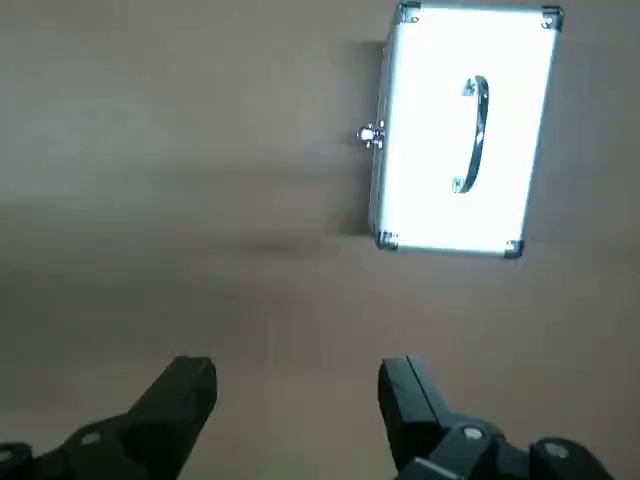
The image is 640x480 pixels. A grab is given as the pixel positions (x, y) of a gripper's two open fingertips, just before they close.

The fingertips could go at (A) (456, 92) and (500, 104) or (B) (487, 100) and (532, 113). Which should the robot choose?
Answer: A

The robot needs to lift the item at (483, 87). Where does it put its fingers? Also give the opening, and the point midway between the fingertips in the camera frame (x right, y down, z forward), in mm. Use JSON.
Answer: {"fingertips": [[458, 133], [489, 136]], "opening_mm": 31, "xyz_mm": [155, -112, 396]}

